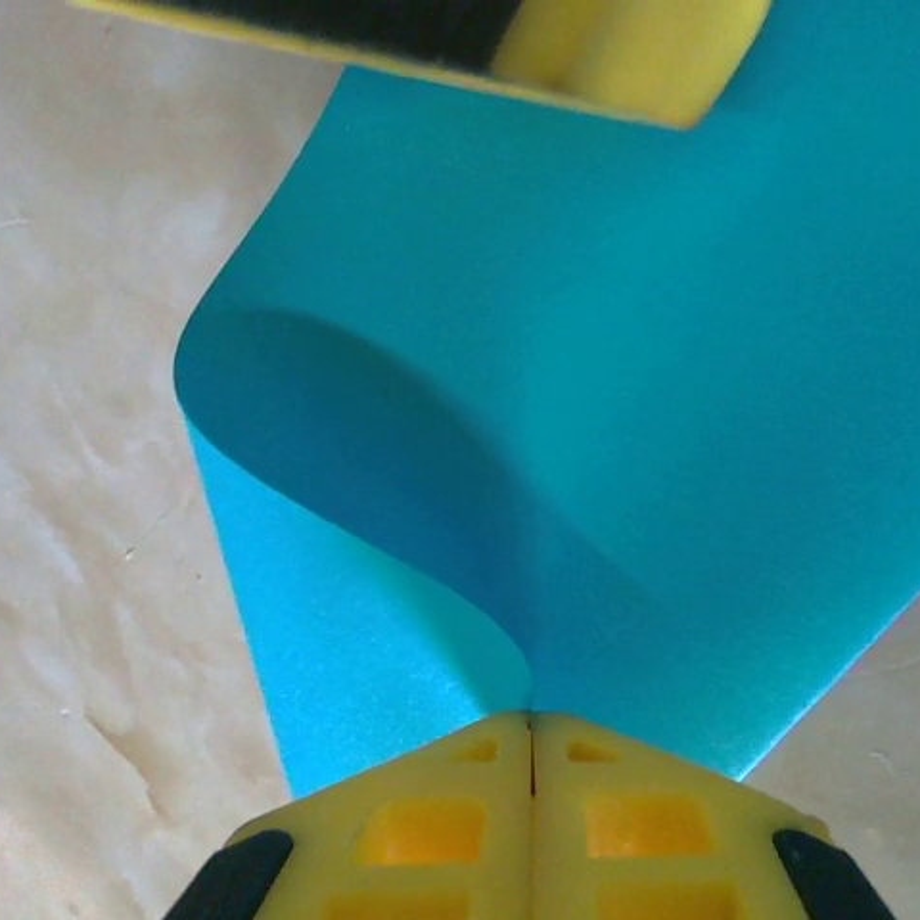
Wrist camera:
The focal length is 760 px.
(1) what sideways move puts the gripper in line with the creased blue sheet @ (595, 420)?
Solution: Right by 0.008 metres.
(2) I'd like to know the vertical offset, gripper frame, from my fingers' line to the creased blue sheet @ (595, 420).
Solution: Up by 0.036 metres.
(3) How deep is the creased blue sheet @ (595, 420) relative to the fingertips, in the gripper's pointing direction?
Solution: 0.020 metres.
